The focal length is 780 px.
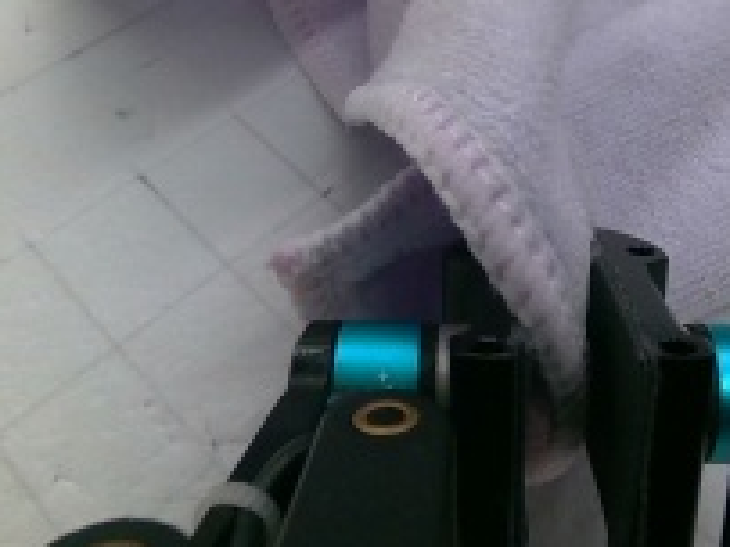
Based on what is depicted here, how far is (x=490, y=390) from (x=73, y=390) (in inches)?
2.62

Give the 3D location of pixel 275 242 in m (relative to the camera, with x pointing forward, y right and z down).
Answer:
(0.127, -0.014, -0.005)

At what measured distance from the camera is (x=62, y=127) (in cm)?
14.2

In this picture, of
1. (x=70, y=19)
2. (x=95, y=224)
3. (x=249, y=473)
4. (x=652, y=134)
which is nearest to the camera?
(x=249, y=473)

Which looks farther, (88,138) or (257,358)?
(88,138)

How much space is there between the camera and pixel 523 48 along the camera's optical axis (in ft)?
0.309

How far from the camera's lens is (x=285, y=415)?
3.10 inches

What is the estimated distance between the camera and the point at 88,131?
0.463 feet

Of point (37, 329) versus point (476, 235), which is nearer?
point (476, 235)

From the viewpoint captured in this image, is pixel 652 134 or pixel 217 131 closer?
pixel 652 134

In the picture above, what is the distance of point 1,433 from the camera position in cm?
11.3

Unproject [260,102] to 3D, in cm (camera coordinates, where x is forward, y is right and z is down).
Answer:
(14.3, -1.8, -3.1)

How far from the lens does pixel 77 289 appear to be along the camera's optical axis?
125 millimetres

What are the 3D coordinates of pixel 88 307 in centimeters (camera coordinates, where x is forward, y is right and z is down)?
(12.3, -4.1, 0.5)

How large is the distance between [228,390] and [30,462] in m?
0.027

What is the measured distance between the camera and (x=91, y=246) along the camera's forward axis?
129 mm

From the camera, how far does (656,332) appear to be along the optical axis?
7.3 cm

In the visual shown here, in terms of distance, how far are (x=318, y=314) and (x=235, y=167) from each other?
42mm

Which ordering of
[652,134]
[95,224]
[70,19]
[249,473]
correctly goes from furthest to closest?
[70,19], [95,224], [652,134], [249,473]

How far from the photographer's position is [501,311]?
0.086 meters

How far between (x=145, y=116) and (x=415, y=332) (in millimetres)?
82

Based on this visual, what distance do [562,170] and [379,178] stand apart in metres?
0.047

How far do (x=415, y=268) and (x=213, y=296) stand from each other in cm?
3.6
